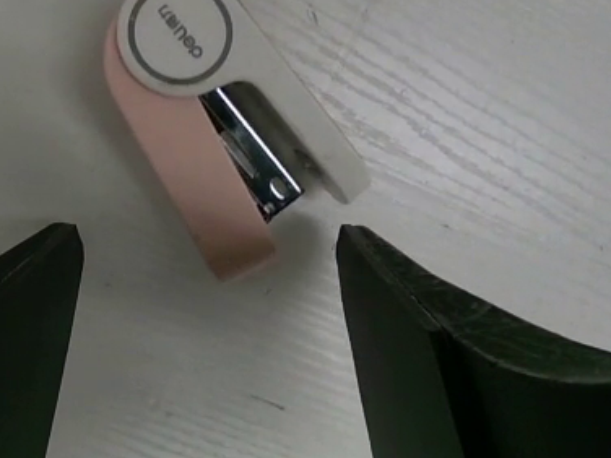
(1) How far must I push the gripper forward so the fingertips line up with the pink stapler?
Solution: 17 mm
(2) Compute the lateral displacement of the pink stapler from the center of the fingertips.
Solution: 5 mm to the right
